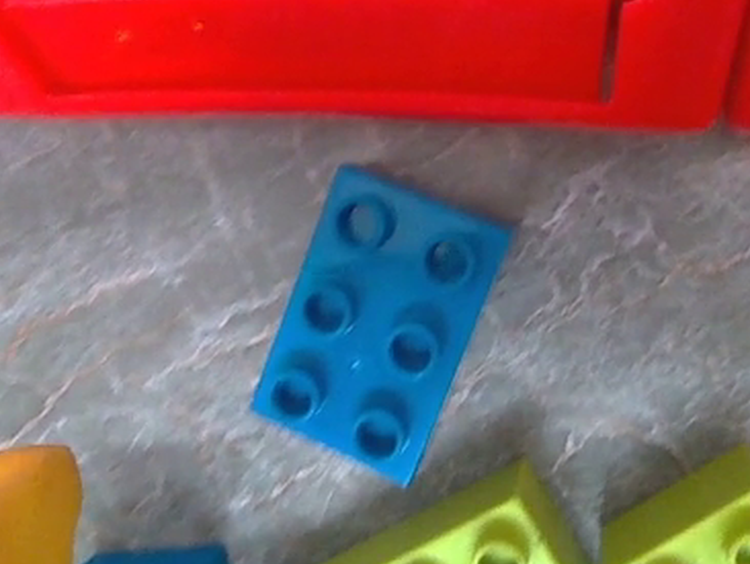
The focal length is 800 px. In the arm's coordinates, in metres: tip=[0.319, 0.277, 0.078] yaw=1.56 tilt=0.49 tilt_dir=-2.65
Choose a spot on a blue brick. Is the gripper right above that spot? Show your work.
Blue brick: pixel (382, 323)
Where the gripper would land: (500, 362)
Offset right in the image: about -0.018 m
Offset up in the image: about 0.011 m
Image right, in the arm's axes = (cos(yaw), sin(yaw)) = (cos(1.56), sin(1.56)) = (0.011, 1.000)
Image up, in the arm's axes = (-sin(yaw), cos(yaw)) = (-1.000, 0.011)
Move = offset right * image right + offset up * image up = -0.018 * (0.011, 1.000) + 0.011 * (-1.000, 0.011) = (-0.011, -0.018) m
Goal = tip + move = (0.319, 0.277) + (-0.011, -0.018) = (0.308, 0.259) m
Distance to move = sqrt((-0.011)^2 + (-0.018)^2) = 0.021 m
Lined up (within 0.02 m)? 0.021 >= 0.02, so no
